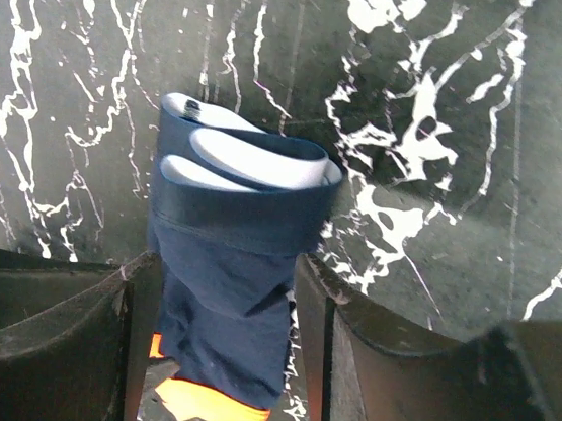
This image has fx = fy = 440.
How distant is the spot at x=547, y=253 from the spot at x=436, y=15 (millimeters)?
about 93 millimeters
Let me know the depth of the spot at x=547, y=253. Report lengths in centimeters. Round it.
about 16 centimeters
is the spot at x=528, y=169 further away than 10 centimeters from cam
yes
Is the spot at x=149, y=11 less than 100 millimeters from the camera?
no
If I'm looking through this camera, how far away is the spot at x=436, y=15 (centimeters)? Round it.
about 14 centimeters
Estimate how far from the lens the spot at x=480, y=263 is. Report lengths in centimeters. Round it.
about 18 centimeters
